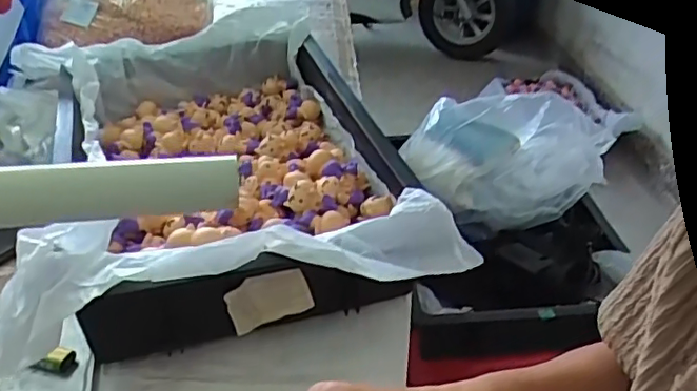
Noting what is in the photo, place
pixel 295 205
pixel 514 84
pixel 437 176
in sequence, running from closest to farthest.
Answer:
pixel 295 205 → pixel 437 176 → pixel 514 84

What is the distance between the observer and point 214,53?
2.636 ft

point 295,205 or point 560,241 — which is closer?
point 295,205

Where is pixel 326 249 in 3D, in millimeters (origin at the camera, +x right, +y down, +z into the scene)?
(-16, 40, 468)

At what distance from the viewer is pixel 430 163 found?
881 millimetres

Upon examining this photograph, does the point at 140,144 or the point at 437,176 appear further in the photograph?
the point at 437,176

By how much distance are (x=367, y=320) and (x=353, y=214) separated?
4.00 inches

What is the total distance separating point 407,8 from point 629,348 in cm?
240.8

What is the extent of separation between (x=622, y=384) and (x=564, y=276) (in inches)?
17.03

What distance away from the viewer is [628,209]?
1807mm

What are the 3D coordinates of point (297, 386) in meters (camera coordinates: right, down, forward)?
(-0.040, 0.150, 0.493)

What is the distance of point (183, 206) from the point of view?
0.222 meters

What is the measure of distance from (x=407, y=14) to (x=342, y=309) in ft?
7.490

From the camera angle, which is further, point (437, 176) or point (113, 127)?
point (437, 176)

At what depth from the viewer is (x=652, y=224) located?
1.761 metres

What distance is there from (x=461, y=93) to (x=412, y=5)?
0.519m

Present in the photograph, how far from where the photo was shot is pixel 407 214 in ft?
1.633

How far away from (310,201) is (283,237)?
102 millimetres

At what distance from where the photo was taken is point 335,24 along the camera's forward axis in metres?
1.066

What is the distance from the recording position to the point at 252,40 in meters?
0.804

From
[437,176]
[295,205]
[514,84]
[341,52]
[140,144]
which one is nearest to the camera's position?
[295,205]

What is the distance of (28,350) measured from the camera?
1.307ft

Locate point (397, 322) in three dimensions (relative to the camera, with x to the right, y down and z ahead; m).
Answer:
(0.044, 0.113, 0.561)
